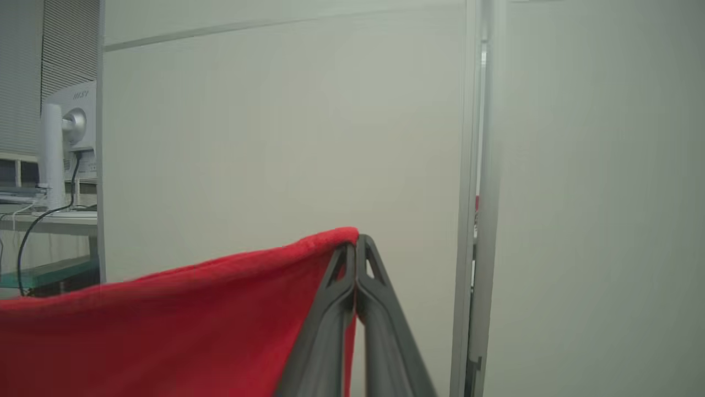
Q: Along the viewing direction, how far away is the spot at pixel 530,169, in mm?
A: Roughly 500 millimeters.
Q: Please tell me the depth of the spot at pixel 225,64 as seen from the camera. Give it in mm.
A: Roughly 561 millimeters.
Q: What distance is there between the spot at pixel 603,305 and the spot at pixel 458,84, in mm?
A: Roughly 493 millimeters.
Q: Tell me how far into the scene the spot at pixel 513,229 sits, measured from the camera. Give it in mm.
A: Roughly 516 millimeters.
